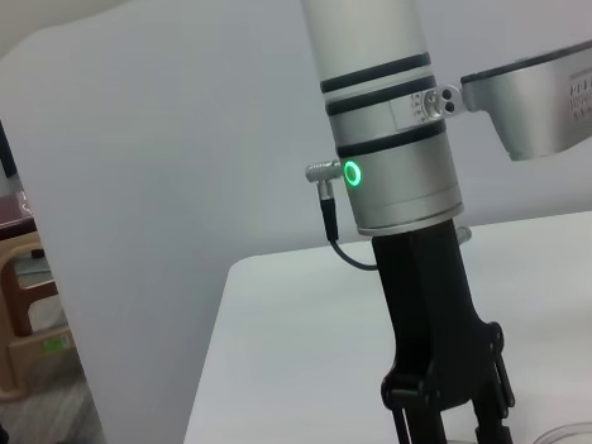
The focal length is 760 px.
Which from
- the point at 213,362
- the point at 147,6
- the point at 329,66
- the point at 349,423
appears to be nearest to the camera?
the point at 329,66

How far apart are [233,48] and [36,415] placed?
5.164ft

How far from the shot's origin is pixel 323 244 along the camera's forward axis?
82.3 cm

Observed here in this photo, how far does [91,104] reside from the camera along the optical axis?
0.767m

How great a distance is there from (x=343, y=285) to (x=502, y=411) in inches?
11.08

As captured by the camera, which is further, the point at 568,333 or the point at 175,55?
the point at 175,55

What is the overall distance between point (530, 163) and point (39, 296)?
1.842 metres

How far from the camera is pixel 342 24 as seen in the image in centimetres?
37.0

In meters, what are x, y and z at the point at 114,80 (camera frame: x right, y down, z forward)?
(-0.181, -0.141, 0.756)

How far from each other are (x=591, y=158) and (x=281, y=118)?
12.19 inches

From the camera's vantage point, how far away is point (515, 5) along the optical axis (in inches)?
27.94

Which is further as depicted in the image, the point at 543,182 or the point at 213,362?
the point at 543,182

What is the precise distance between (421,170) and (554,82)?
7.2 cm

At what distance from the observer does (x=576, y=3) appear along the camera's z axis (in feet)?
2.320

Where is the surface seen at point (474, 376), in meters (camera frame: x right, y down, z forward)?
(0.093, 0.080, 0.407)

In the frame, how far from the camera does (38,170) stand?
0.802 meters

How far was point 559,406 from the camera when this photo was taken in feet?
1.679

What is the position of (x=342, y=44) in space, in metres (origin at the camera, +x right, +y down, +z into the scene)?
(0.022, -0.086, 0.372)

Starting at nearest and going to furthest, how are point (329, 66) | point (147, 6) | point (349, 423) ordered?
1. point (329, 66)
2. point (349, 423)
3. point (147, 6)

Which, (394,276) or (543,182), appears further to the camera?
(543,182)

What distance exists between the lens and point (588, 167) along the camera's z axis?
778 millimetres

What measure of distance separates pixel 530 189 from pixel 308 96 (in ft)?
0.808

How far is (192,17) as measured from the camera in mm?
725
